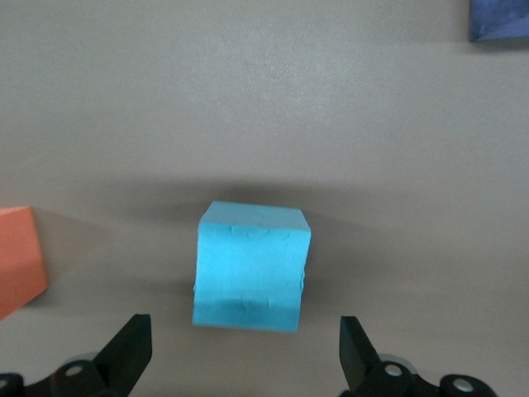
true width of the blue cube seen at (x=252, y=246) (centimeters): 6
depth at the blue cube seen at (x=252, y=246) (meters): 0.17
